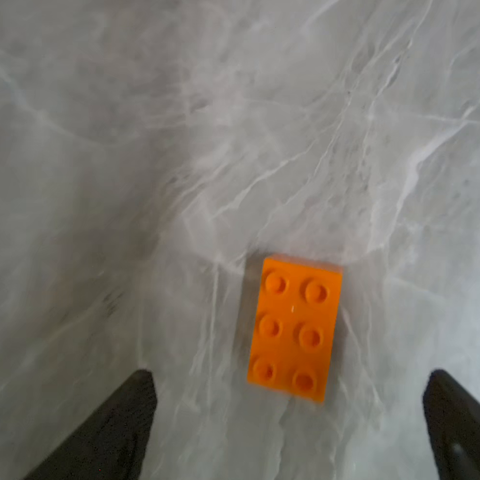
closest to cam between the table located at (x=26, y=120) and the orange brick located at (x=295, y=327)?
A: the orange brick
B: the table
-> A
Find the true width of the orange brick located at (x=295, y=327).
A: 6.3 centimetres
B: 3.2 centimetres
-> B
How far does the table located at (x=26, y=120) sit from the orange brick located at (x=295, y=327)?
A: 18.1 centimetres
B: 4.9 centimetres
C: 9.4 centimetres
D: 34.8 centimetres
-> A
